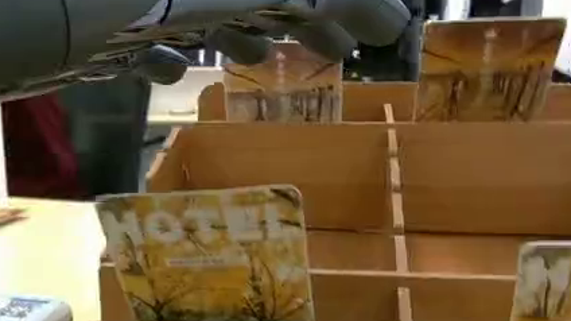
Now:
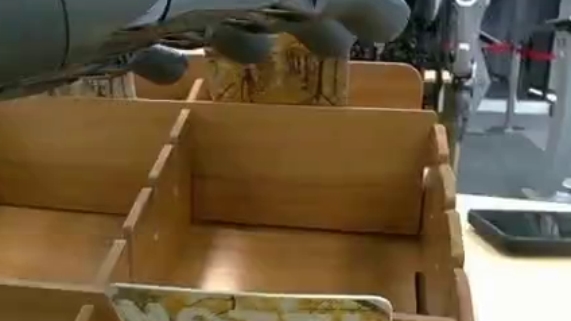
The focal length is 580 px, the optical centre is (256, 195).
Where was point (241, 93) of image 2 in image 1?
[442, 113]
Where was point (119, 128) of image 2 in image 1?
[324, 148]
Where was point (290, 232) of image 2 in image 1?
[483, 238]
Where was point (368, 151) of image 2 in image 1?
[559, 159]
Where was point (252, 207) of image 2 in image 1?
[447, 216]
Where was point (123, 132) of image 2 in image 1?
[327, 152]
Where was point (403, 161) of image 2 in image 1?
out of view
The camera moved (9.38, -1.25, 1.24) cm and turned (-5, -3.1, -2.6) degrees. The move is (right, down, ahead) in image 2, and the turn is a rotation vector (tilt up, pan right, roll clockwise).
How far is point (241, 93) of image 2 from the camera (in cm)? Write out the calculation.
Same point in image 1: (442, 113)
Lens distortion: small
Without the rotation = (442, 113) rotated by (5, 3.1, 2.6) degrees = (485, 68)
Parallax in x = 485 - 241 = 244 px
Pixels from centre = 485 - 256 = 229 px
Depth = (focal length * move right - pixels from centre * move ahead) / parallax = (580 * 9.38 - 229 * 1.24) / 244 = (5440.4 - 283.96) / 244 = 5156.44 / 244 = 21.1 cm
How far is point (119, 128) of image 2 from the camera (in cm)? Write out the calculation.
Same point in image 1: (324, 148)
Lens distortion: small
Without the rotation = (324, 148) rotated by (5, 3.1, 2.6) degrees = (360, 100)
Parallax in x = 360 - 119 = 241 px
Pixels from centre = 360 - 256 = 104 px
Depth = (focal length * move right - pixels from centre * move ahead) / parallax = (580 * 9.38 - 104 * 1.24) / 241 = (5440.4 - 128.96) / 241 = 5311.44 / 241 = 22.0 cm
